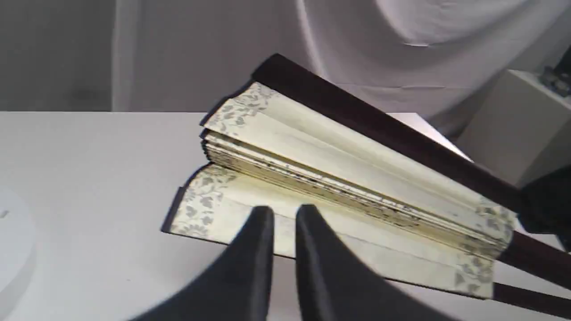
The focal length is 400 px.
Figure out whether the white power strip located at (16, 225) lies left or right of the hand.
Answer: left
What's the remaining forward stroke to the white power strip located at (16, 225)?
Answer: approximately 146 mm
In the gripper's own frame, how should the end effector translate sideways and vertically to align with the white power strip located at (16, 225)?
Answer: left: 188 mm and down: 88 mm
